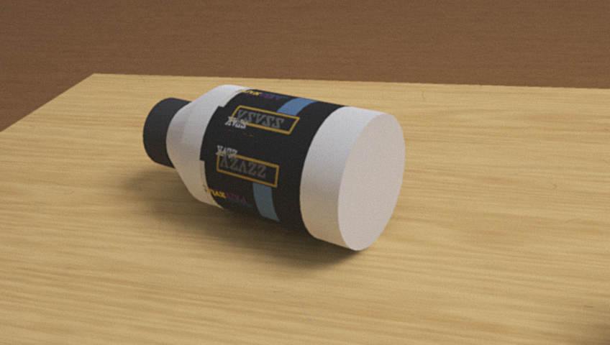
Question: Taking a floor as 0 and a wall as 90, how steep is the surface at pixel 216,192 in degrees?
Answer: 77

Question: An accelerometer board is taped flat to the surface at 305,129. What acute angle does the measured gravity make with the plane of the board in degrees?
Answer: 61

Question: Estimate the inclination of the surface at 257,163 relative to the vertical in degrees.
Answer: 24

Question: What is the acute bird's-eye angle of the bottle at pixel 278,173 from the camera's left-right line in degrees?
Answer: 34

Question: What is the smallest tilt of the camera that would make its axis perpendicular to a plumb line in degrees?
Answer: 28

